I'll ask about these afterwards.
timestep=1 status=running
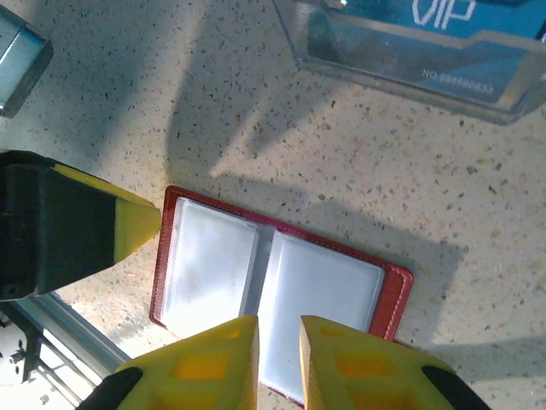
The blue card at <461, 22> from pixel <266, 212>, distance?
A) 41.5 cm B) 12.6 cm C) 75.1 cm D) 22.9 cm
B)
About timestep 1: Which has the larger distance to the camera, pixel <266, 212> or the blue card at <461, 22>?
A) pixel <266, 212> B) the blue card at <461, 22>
A)
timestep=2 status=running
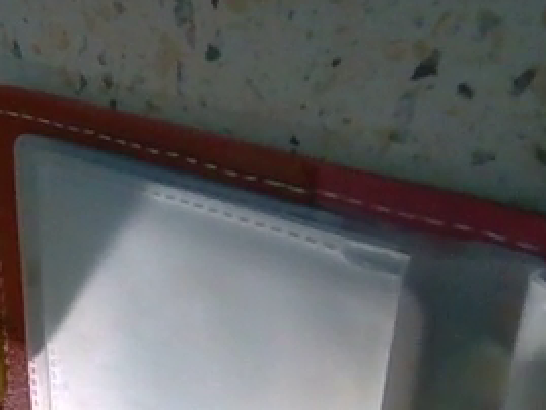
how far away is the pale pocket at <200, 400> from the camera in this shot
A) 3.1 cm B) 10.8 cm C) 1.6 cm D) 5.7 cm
B)
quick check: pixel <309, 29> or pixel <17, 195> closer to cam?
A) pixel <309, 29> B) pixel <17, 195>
A)
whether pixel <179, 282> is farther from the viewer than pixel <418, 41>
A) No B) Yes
B)
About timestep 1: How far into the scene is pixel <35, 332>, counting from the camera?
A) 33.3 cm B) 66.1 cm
A)
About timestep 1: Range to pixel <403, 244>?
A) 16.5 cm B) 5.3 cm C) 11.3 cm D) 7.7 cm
A)
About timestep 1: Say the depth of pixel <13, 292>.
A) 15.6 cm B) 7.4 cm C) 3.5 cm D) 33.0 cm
A)
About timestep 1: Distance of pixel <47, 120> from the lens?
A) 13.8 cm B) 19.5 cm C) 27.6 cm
C)
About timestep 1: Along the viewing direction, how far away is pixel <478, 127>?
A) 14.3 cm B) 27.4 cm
A)
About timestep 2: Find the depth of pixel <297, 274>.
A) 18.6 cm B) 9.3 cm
B)
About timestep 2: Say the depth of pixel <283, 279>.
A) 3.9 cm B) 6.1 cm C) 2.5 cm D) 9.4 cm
D)
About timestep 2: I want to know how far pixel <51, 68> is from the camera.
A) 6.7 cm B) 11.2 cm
B)
